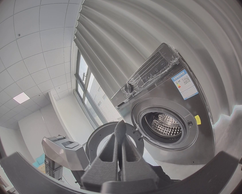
From where this photo was taken, how far away is point (x=94, y=106)? Roughly is fine. Answer in a sentence. The camera is separated from point (x=94, y=106) by 2.8 m.
Say how far the washing machine @ (x=167, y=98) is from point (x=94, y=106). Roughly is fine. Answer in a sentence. Point (x=94, y=106) lies at a distance from the washing machine @ (x=167, y=98) of about 2.8 m.
Depth order question: does the washing machine @ (x=167, y=98) come after point (x=120, y=79) going away from the camera? no
